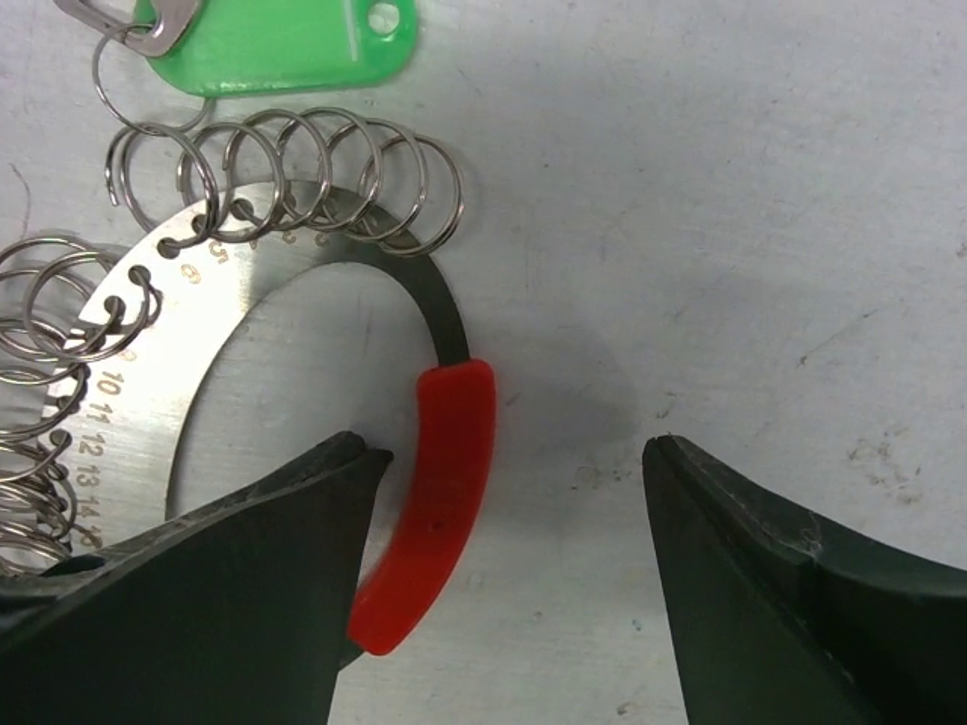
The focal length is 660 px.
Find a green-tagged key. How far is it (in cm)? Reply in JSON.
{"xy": [259, 46], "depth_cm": 11.7}
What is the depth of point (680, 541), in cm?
11.4
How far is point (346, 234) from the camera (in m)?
0.132
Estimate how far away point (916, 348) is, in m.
0.161
